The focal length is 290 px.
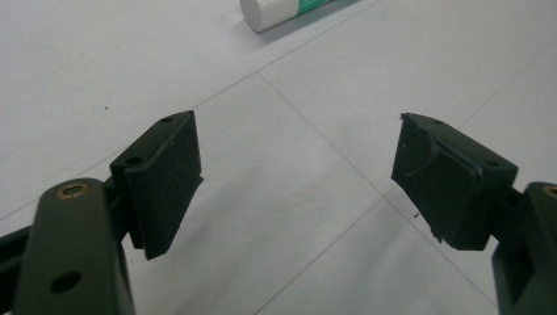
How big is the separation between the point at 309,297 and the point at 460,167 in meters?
0.068

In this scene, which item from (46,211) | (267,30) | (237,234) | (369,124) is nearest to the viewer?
(46,211)

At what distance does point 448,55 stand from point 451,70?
0.44 inches

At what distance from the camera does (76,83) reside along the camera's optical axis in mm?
150

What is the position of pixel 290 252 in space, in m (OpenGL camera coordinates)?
(0.005, -0.037, -0.112)

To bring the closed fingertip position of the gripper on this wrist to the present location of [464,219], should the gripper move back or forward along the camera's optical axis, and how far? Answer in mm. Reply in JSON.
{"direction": "back", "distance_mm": 31}

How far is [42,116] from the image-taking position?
14.0 cm

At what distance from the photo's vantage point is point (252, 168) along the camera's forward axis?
5.08 inches

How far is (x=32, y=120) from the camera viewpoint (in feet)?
0.455

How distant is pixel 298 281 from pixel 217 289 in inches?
1.19

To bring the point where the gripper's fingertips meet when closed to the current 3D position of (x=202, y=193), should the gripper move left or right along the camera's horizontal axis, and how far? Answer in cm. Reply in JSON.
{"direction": "left", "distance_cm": 3.7}

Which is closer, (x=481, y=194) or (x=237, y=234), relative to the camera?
(x=481, y=194)

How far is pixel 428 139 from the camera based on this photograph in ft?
0.289

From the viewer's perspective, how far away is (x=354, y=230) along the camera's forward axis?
117 millimetres

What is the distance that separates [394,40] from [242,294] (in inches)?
6.27

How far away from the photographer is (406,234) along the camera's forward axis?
116mm

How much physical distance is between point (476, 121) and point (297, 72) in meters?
0.095

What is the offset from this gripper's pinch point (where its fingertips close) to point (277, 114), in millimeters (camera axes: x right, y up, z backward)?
(-5, 17, -35)

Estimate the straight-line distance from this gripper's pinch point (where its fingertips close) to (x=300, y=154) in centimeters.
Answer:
2.6

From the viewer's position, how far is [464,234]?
0.078 m

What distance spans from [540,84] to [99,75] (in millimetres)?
241

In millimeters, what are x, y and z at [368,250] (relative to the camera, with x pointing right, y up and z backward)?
(36, -37, -113)

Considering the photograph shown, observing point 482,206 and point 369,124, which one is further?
point 369,124

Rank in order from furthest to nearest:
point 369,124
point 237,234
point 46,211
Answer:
point 369,124 → point 237,234 → point 46,211

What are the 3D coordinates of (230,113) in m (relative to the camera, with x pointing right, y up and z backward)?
(-0.024, 0.022, -0.143)

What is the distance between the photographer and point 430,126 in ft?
0.301
